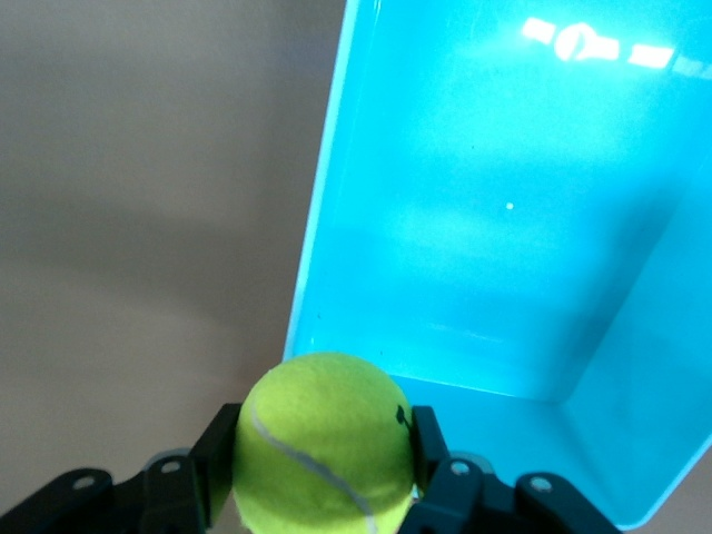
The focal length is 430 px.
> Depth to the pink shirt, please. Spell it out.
No pink shirt in view.
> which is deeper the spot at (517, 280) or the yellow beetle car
Not visible.
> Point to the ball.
(325, 441)
